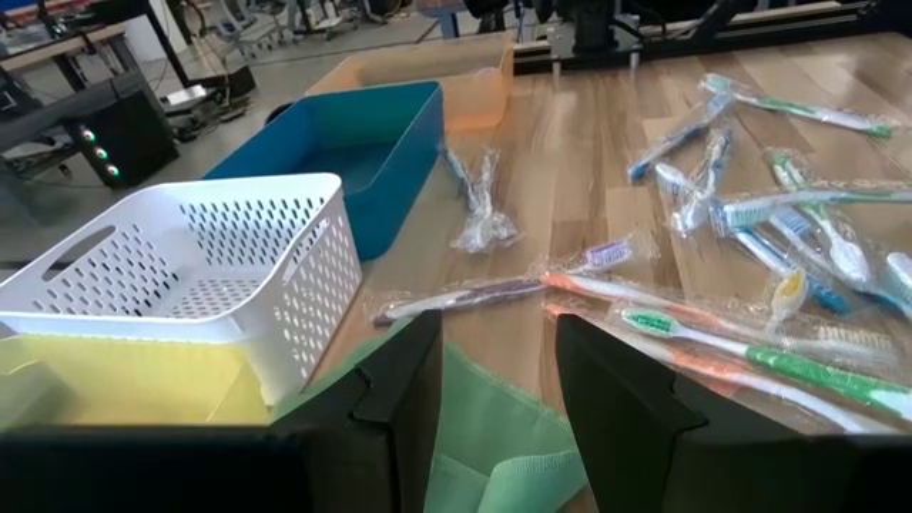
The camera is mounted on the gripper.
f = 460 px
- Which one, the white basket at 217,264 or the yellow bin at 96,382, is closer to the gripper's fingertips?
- The yellow bin.
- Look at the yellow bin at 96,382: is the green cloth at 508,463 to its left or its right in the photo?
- Right.
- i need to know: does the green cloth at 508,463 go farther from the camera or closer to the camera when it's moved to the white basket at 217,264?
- Farther.
